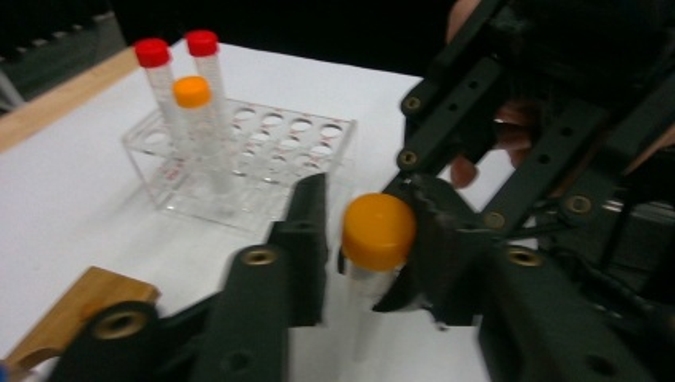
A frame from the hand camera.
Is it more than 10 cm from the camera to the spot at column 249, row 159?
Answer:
Yep.
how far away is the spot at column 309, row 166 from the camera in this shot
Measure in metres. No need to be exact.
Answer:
~0.24 m.
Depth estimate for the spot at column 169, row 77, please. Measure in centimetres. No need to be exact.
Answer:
~24 cm.
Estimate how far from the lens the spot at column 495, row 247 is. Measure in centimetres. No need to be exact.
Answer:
~7 cm.
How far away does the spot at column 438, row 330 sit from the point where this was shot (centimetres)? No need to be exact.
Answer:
~23 cm.
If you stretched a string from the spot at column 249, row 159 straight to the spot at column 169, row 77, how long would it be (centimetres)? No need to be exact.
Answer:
~8 cm.
